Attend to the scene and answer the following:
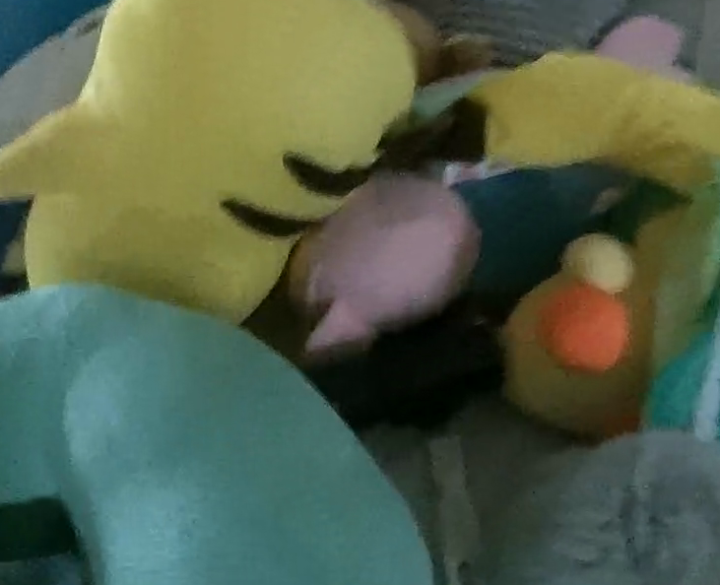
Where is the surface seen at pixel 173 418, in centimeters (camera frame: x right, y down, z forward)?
(-5.4, 3.5, 16.7)

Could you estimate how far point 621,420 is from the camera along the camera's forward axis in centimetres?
24.4

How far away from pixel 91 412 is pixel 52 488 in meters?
0.032

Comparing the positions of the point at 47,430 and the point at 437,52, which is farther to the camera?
the point at 437,52

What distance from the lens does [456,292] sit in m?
0.299

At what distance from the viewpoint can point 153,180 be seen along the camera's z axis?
216 millimetres

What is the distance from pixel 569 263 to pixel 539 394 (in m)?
0.060

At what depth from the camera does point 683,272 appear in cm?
22.8

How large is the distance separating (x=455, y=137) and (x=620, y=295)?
0.095m

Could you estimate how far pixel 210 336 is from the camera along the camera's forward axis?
0.194m

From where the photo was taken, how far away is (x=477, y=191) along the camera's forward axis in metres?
0.299

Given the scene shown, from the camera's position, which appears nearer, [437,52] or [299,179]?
[299,179]

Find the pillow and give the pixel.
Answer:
(229,569)

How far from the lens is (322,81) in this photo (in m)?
0.210

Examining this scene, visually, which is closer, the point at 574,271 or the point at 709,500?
the point at 709,500

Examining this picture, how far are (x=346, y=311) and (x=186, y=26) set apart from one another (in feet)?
0.496

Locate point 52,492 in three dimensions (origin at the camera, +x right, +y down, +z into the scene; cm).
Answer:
(-10.1, 6.2, 17.4)

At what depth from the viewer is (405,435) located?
0.288m

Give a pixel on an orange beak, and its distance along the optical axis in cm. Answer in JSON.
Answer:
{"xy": [584, 333], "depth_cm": 23.7}
